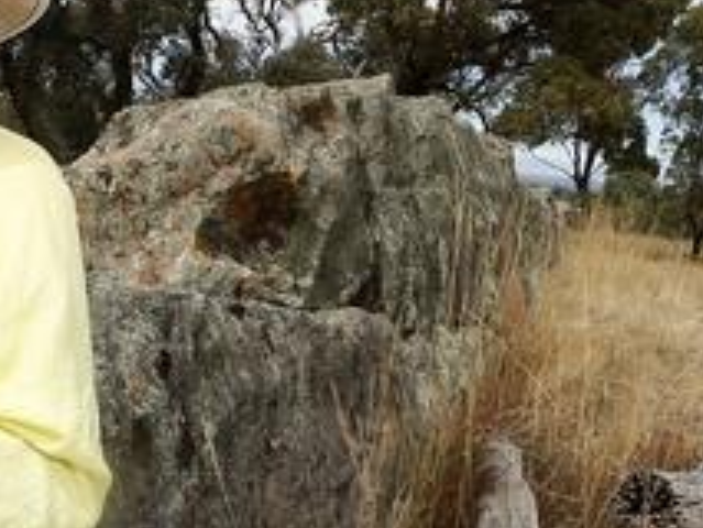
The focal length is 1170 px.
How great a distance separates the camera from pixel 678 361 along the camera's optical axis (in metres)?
8.13

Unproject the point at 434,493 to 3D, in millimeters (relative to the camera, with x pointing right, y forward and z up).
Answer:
(275, 4104, -768)

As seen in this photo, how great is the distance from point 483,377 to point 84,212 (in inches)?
68.7

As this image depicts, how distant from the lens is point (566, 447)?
15.4ft

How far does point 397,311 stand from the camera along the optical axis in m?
4.75

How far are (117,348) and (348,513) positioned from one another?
111cm

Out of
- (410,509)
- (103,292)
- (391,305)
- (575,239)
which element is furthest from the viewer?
(575,239)

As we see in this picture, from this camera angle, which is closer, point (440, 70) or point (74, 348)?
point (74, 348)

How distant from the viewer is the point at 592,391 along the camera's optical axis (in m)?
4.95

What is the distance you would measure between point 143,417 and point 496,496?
1978mm

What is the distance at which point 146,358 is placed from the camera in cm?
245

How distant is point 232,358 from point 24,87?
752 inches

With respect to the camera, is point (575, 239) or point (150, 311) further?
point (575, 239)

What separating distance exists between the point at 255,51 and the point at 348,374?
1824cm

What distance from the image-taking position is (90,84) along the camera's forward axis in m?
20.9

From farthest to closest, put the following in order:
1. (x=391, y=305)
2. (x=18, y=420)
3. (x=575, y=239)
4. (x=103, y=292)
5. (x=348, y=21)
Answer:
(x=348, y=21)
(x=575, y=239)
(x=391, y=305)
(x=103, y=292)
(x=18, y=420)

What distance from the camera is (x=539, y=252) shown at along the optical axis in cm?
696

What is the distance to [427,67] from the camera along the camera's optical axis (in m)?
19.8

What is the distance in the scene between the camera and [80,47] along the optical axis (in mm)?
20634

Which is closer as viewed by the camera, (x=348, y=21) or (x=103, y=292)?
(x=103, y=292)

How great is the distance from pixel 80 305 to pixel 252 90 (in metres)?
3.49

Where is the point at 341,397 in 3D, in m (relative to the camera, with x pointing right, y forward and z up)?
(-0.03, 3.30, -0.36)

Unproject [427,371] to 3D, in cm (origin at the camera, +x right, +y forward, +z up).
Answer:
(28, 451, -40)
